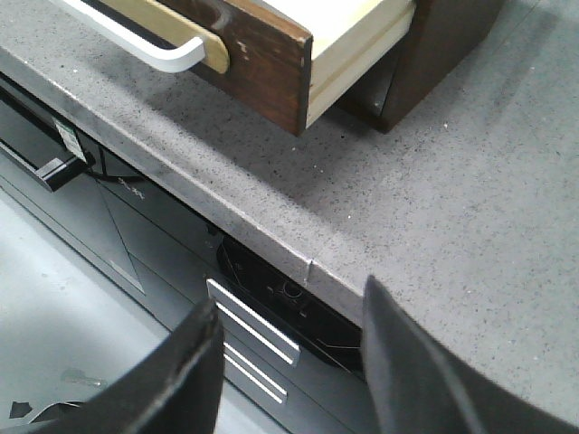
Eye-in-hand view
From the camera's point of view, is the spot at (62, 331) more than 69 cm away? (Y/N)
Y.
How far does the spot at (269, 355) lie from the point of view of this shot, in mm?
660 mm.
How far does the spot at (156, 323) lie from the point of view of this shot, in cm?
124 cm.
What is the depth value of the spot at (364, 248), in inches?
15 in.
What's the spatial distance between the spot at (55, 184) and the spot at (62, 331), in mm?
681 mm.
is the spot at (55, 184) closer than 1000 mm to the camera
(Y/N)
Y.
